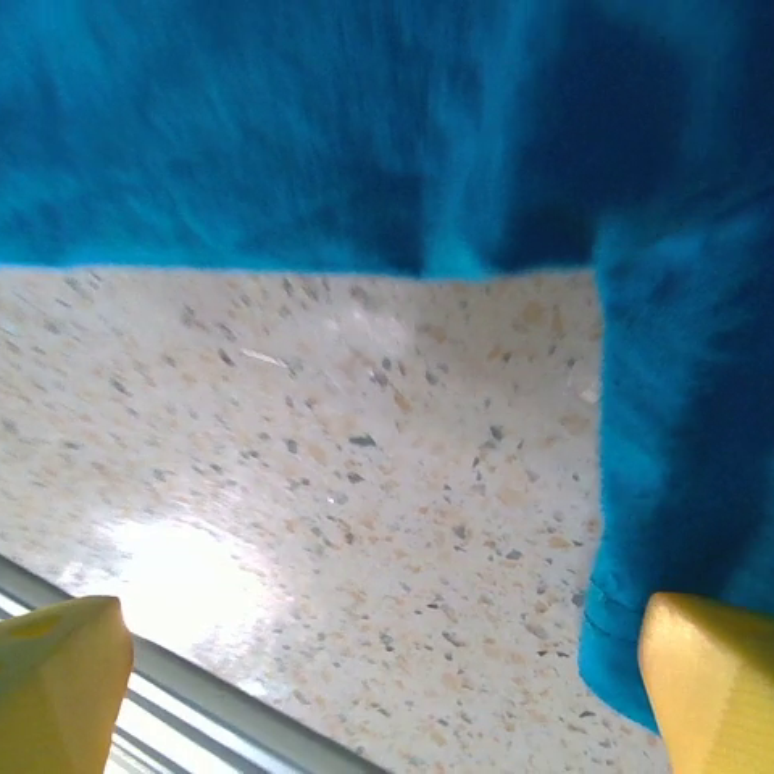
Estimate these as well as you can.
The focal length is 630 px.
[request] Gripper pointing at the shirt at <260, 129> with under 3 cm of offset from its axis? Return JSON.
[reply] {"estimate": false}
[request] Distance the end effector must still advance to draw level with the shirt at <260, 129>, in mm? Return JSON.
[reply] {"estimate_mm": 40}
